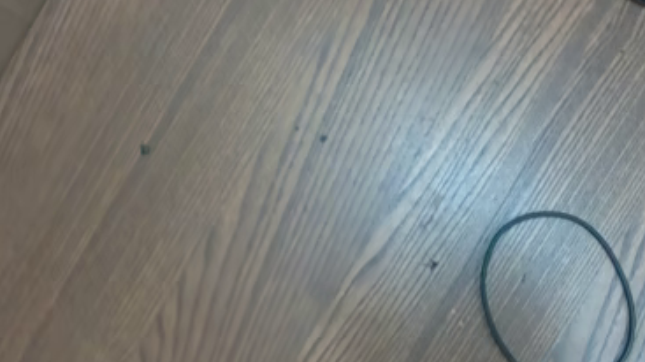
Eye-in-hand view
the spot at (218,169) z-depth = 49.5 cm.
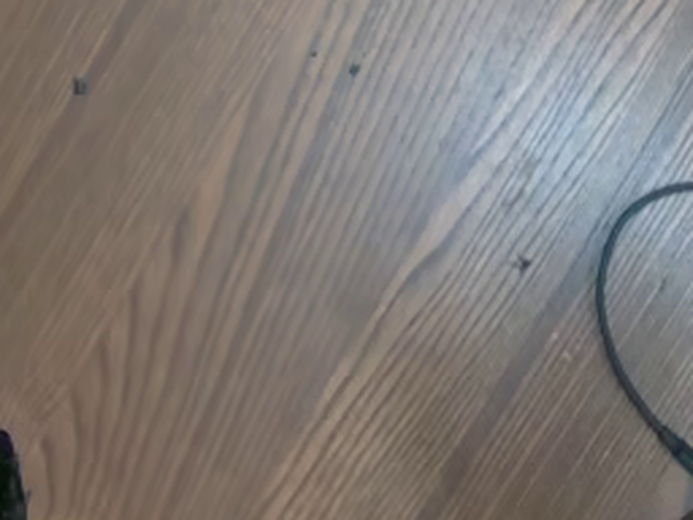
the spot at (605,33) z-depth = 42.9 cm.
